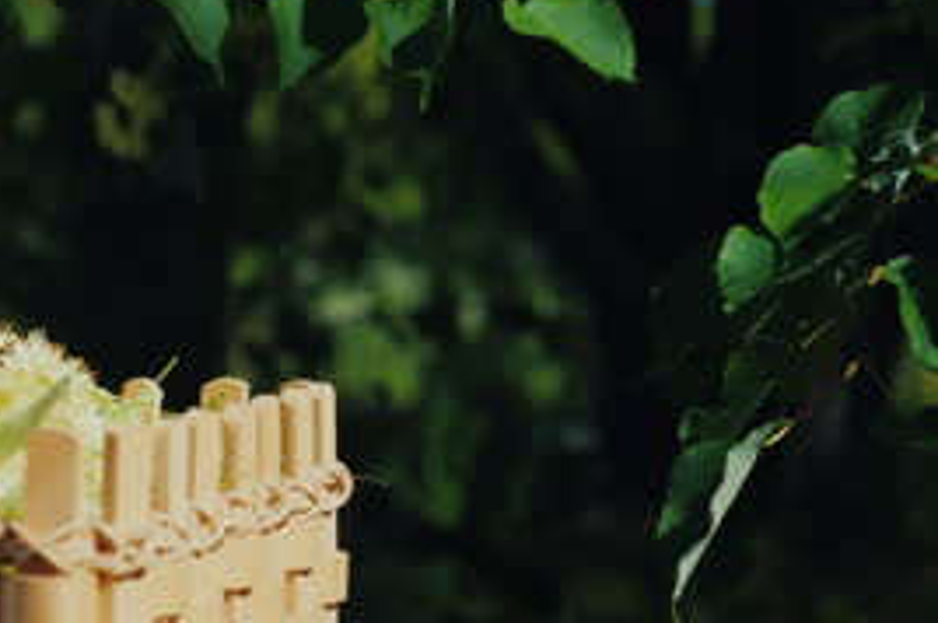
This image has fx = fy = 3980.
the pale bract leaf at [722, 498] camera distance	1.5m
the spot at pixel [799, 302] camera distance	1.5m
the spot at pixel [684, 159] camera distance	2.3m
the spot at pixel [113, 264] camera distance	2.3m
the spot at pixel [225, 428] camera distance	1.3m
